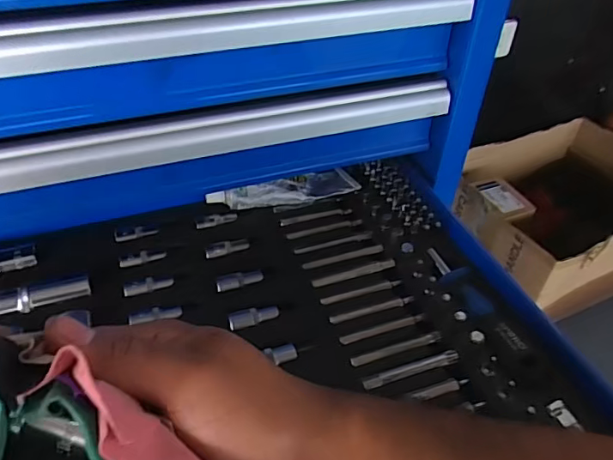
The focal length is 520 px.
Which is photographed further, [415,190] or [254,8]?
[415,190]

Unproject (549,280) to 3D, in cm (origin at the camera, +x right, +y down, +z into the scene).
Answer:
(42.9, 8.9, 91.2)

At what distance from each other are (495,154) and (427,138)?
0.744 meters

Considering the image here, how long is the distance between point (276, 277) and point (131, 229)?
0.139m

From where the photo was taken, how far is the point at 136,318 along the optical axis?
379 mm

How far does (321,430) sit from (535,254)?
83.6 centimetres

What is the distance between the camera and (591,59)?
1.224m

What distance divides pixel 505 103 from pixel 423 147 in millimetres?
987

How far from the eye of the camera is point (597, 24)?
1089 millimetres

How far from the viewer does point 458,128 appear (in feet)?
1.506

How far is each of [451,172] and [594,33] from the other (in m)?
0.850

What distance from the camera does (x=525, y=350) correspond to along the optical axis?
0.355 metres

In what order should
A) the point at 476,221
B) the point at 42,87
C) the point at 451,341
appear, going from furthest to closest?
1. the point at 476,221
2. the point at 451,341
3. the point at 42,87

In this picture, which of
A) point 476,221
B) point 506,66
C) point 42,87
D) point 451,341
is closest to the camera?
point 42,87

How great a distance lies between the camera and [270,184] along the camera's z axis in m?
0.468

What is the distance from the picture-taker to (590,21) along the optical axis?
1.089 meters

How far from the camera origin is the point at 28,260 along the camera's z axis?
41.9cm

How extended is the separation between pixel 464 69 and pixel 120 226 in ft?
1.049

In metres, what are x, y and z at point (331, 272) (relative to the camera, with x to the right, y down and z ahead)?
(0.021, 0.035, 0.421)

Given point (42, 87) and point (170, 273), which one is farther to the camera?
point (170, 273)

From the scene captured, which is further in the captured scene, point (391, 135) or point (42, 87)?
point (391, 135)

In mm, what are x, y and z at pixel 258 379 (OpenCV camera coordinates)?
(-19, 60, 208)

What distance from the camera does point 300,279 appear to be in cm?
41.6
